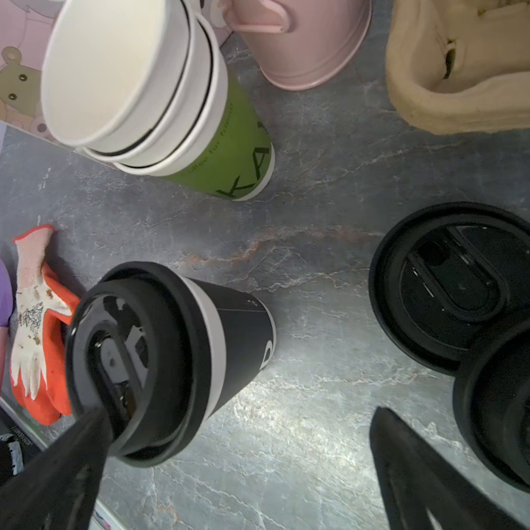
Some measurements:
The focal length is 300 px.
1. Where should a robot be, left or right of the black lid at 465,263, to pull it away from the side edge of the picture it's nearest?
left
2. If the two were slid sideways, each keeping its distance from the camera, until they overlapped in the picture, which of the glove or the black paper cup at 170,339 would be on top?
the black paper cup
3. Horizontally speaking, is the black paper cup at 170,339 between the glove and the left edge of the image?
no
4. If pixel rows were numbered from the bottom of the photo upward, which of the pink cup at 303,37 or the black paper cup at 170,339 would sit on a higher-numbered row?
the pink cup
5. If the gripper were lined up over the pink cup at 303,37 but meant to reach the black lid, which way should it shift in the image, right or left?
right
6. A gripper heading camera-left to come level with the glove halts here. Which error is this, overshot or stopped short?
stopped short
